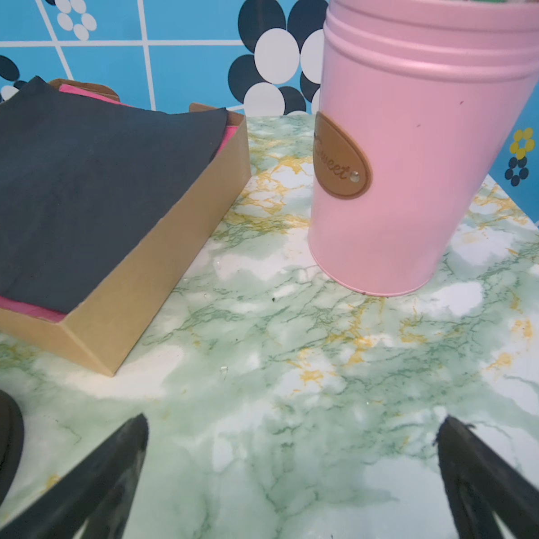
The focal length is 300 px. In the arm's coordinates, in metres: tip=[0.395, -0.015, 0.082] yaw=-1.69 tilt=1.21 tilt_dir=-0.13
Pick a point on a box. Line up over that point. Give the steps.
Box: pixel (94, 337)
Where the gripper would land: (282, 477)
Offset right in the image ≈ -0.095 m
Offset up in the image ≈ 0.049 m
Image right, in the arm's axes = (cos(yaw), sin(yaw)) = (cos(-1.69), sin(-1.69)) = (-0.119, -0.993)
Image up, in the arm's axes = (-sin(yaw), cos(yaw)) = (0.993, -0.119)
Move = offset right × image right + offset up × image up = -0.095 × (-0.119, -0.993) + 0.049 × (0.993, -0.119) = (0.060, 0.089) m
Goal = tip + move = (0.395, -0.015) + (0.060, 0.089) = (0.455, 0.074) m
Length of the move = √(0.060² + 0.089²) = 0.107 m
Lined up before the move (within 0.02 m)? 0.107 ≥ 0.02, so no
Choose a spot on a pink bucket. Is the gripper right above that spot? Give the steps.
Pink bucket: pixel (433, 68)
Where the gripper would land: (282, 477)
Offset right in the image ≈ 0.053 m
Offset up in the image ≈ 0.100 m
Image right, in the arm's axes = (cos(yaw), sin(yaw)) = (cos(-1.69), sin(-1.69)) = (-0.119, -0.993)
Image up, in the arm's axes = (-sin(yaw), cos(yaw)) = (0.993, -0.119)
Move = offset right × image right + offset up × image up = 0.053 × (-0.119, -0.993) + 0.100 × (0.993, -0.119) = (0.093, -0.065) m
Goal = tip + move = (0.395, -0.015) + (0.093, -0.065) = (0.488, -0.080) m
Length of the move = √(0.093² + (-0.065)²) = 0.113 m
Lined up (within 0.02 m)? 0.113 ≥ 0.02, so no
